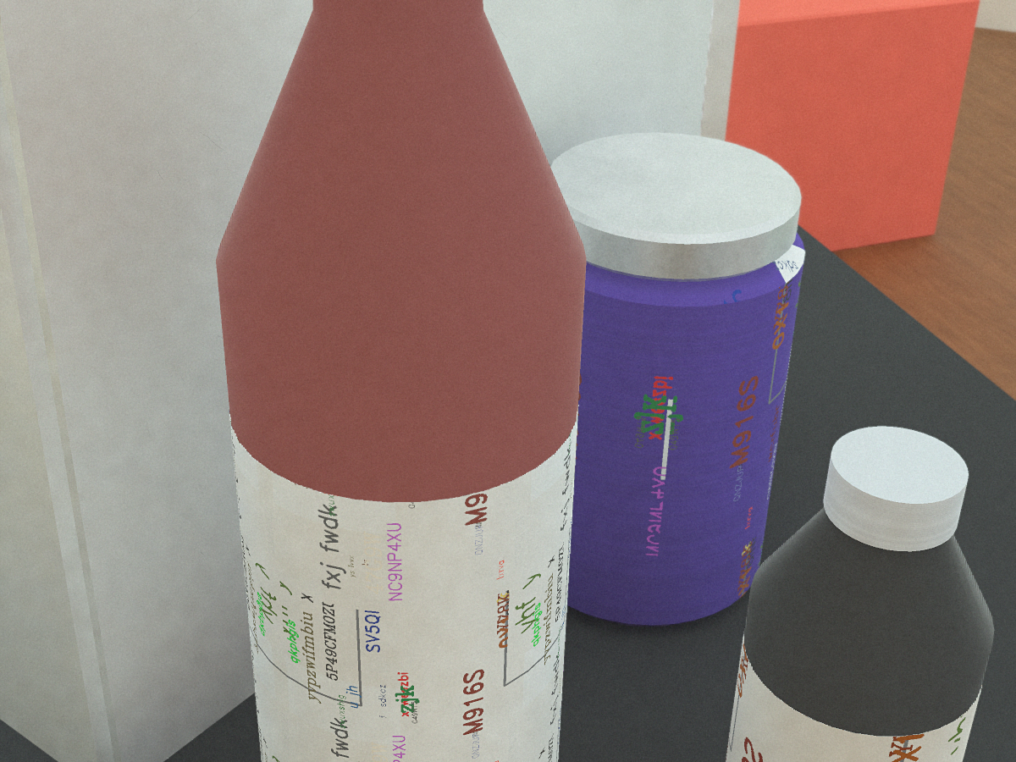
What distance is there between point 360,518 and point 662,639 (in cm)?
21.1

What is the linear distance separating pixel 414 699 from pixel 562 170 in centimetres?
18.6

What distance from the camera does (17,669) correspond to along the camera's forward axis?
0.420 meters

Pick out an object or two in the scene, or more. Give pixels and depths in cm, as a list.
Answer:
- bottle (867, 617): 32.6 cm

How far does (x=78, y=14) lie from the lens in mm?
317

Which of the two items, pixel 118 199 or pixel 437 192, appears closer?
pixel 437 192

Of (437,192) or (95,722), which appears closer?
(437,192)

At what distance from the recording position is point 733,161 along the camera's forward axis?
45.3cm

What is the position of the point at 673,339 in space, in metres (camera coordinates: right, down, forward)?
(0.047, -0.012, 0.420)

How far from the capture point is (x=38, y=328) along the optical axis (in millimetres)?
342

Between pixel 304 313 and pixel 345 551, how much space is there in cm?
5.4

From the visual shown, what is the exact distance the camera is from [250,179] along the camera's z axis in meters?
0.288

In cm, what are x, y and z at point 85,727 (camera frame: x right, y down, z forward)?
(-11.7, 9.6, 40.8)

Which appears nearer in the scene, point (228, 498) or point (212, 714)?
point (228, 498)

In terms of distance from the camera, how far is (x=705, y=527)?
459 mm

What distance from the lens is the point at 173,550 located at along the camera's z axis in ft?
1.319

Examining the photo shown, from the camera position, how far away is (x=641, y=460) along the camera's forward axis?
44.3 centimetres

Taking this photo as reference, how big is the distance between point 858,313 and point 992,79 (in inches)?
101.13
